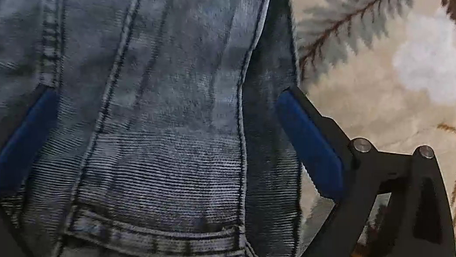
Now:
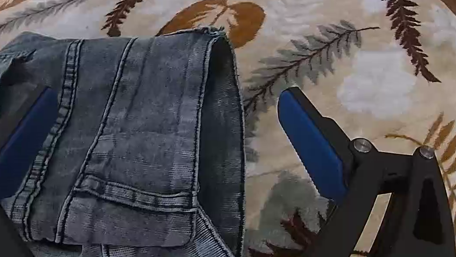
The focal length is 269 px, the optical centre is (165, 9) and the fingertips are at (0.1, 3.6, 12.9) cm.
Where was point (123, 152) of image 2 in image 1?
[134, 165]
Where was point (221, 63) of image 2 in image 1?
[273, 19]
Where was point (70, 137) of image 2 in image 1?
[55, 135]
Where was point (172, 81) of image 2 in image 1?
[204, 44]
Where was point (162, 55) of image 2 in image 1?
[192, 5]
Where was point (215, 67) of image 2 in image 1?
[267, 27]
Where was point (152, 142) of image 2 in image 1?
[177, 147]
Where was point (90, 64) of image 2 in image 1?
[81, 22]
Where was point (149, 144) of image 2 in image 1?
[172, 150]
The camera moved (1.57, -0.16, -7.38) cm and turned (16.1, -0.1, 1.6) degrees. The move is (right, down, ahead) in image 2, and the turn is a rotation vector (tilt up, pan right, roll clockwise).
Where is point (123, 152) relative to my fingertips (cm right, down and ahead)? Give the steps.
Same point in image 1: (134, 165)
Lens distortion: significant, but it mostly cancels in the depth
Without the rotation = (134, 165) rotated by (-16.1, 0.1, -1.6) degrees = (133, 291)
Parallax in y = 291 - 152 = 139 px
Pixels from centre = 291 - 9 = 282 px
Depth = (focal length * move down - pixels from centre * move ahead) / parallax = (269 * (-0.16) - 282 * (-7.38)) / 139 = (-43.04 - (-2081.16)) / 139 = 2038.12 / 139 = 14.7 cm
Right of the camera: about -2.6 cm
Down from the camera: about 8.7 cm
Offset = (right, down, depth) - fingertips = (-2.6, 8.7, 14.7) - (0.1, 3.6, 12.9) = (-2.7, 5.1, 1.8) cm
Would the fingertips close on that exact spot? no
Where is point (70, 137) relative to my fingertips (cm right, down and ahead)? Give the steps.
Same point in image 1: (55, 135)
Lens distortion: significant, but it mostly cancels in the depth
Without the rotation = (55, 135) rotated by (-16.1, 0.1, -1.6) degrees = (38, 248)
Parallax in y = 248 - 137 = 111 px
Pixels from centre = 248 - 9 = 239 px
Depth = (focal length * move down - pixels from centre * move ahead) / parallax = (269 * (-0.16) - 239 * (-7.38)) / 111 = (-43.04 - (-1763.82)) / 111 = 1720.78 / 111 = 15.5 cm
Right of the camera: about -6.3 cm
Down from the camera: about 8.5 cm
Offset = (right, down, depth) - fingertips = (-6.3, 8.5, 15.5) - (0.1, 3.6, 12.9) = (-6.4, 4.9, 2.6) cm
Would the fingertips close on that exact spot? no
